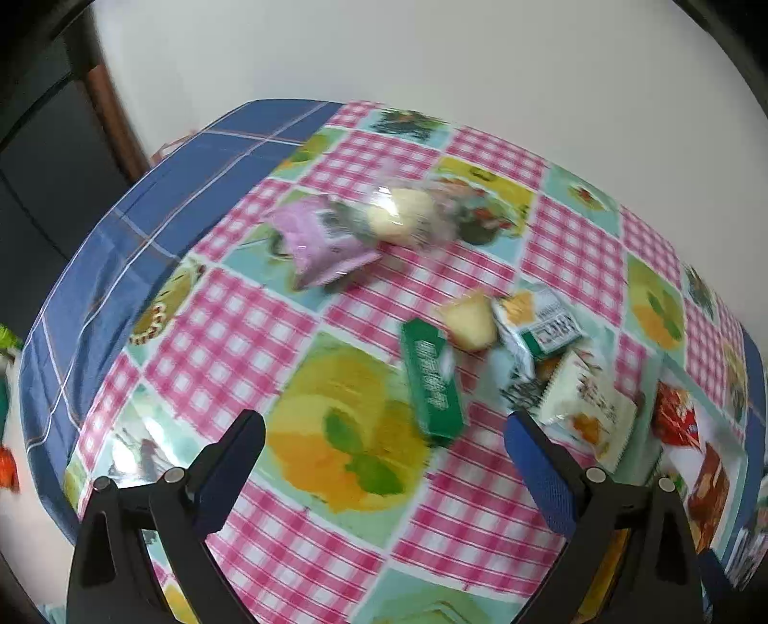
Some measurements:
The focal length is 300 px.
<question>How far off is the green packet at (427, 354) from whoever took this picture in centimeters? No need to be exact. Return JSON.</question>
<answer>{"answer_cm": 17}</answer>
<question>How big is the green packet at (427, 354) along its longest side in centimeters? No need to be exact. Return JSON.</question>
<answer>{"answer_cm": 7}</answer>
<question>Does the green packet at (427, 354) measure wider than 4.3 cm across? Return JSON.</question>
<answer>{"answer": false}</answer>
<question>i need the depth for the pink packet at (324, 247)
(in centimeters) No need to be exact. Return JSON.</question>
<answer>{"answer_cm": 21}</answer>
